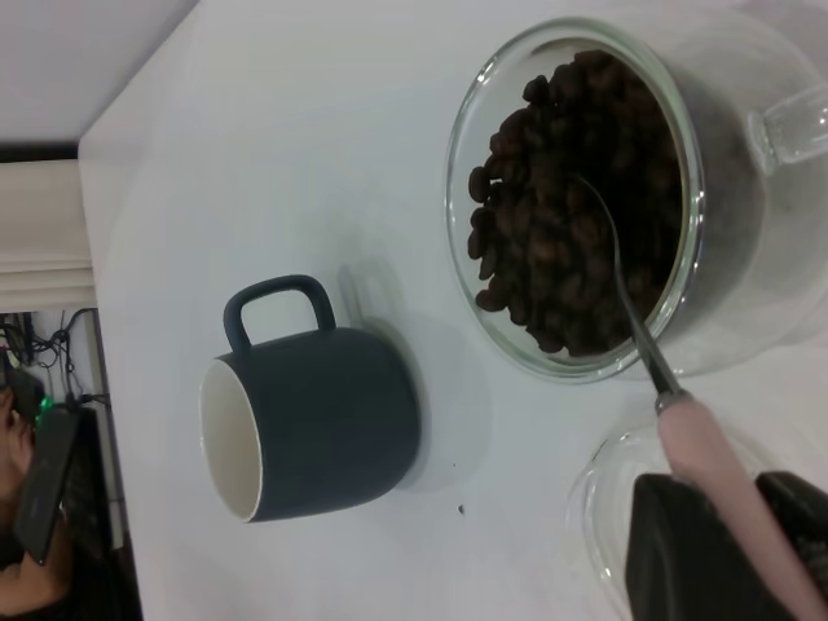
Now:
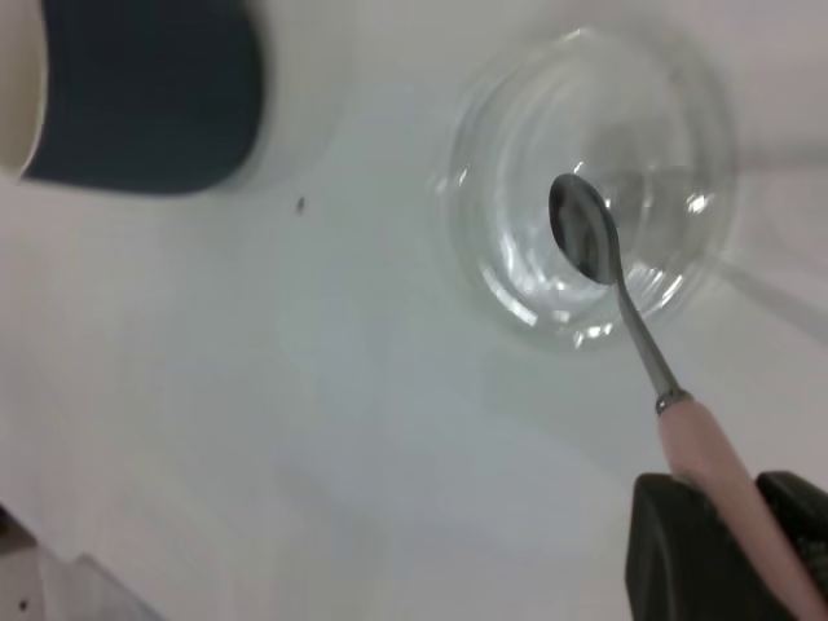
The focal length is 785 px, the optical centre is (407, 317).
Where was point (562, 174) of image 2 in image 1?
hidden
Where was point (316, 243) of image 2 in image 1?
[479, 543]
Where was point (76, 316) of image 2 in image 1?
[280, 567]
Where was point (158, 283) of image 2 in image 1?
[348, 552]
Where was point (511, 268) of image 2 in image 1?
hidden
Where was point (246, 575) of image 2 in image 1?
out of view
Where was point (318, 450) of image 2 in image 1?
out of view
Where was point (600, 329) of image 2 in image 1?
out of view
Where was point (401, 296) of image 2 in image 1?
[559, 602]
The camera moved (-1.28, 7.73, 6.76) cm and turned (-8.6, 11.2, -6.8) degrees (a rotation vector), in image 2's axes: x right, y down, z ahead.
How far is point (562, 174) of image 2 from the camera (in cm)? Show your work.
Match in image 1: hidden, so can't triangulate
Depth ~ 22.6 cm
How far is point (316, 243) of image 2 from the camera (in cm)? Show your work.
Match in image 1: (479, 543)
Lens distortion: small
Without the rotation = (479, 543) rotated by (8.6, -11.2, 6.8) degrees = (306, 418)
Shift in y = 418 - 243 = 175 px
Pixels from centre = 418 - 317 = 101 px
Depth = (focal length * move down - pixels from centre * move ahead) / shift = (785 * 7.73 - 101 * 6.76) / 175 = (6068.05 - 682.76) / 175 = 5385.29 / 175 = 30.8 cm
